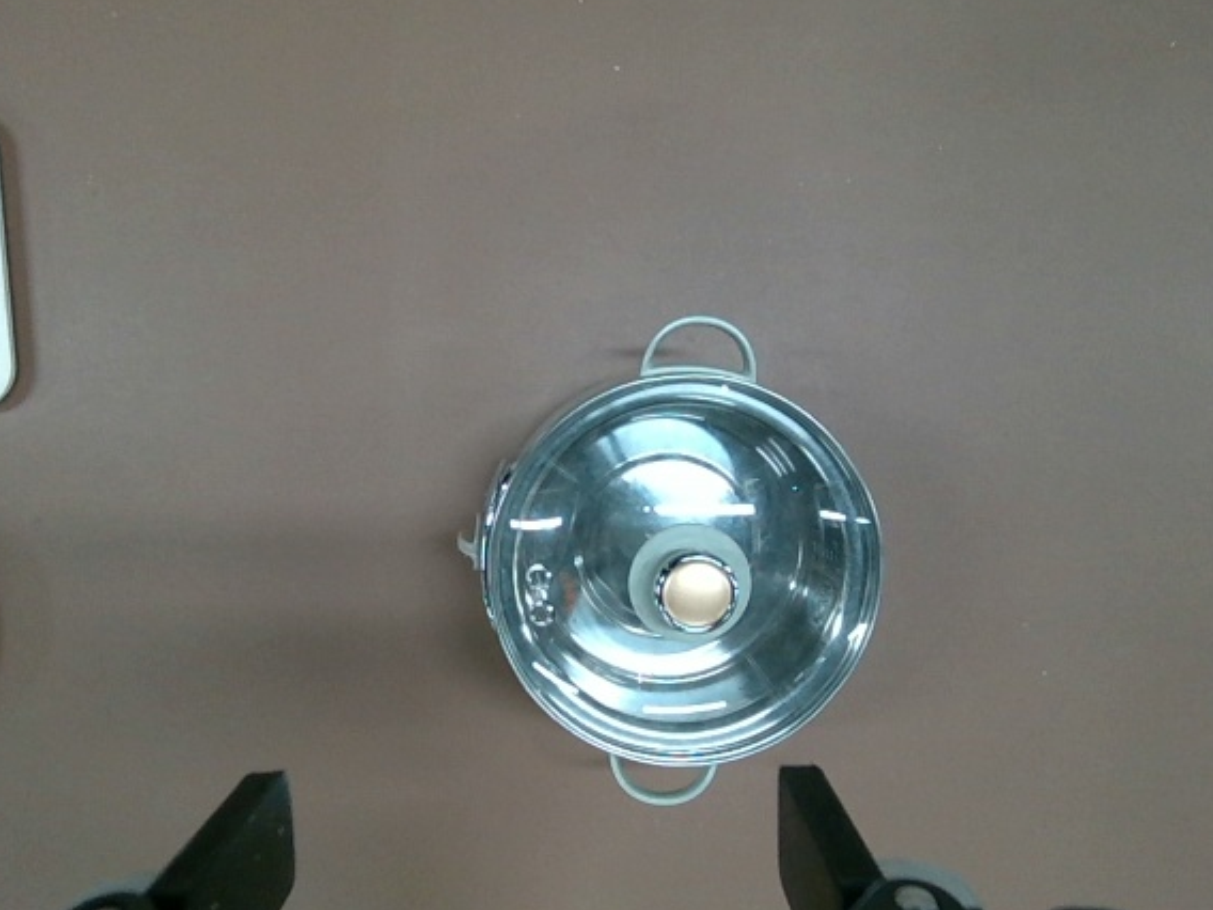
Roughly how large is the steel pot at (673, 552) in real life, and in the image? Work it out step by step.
Physical size ≈ 24.3 cm
Edges: (558, 414), (807, 721)
Size in the image = √((807 − 558)² + (721 − 414)²) = 395 px
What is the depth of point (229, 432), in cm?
61.9
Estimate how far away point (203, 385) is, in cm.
61.5
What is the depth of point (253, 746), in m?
0.639
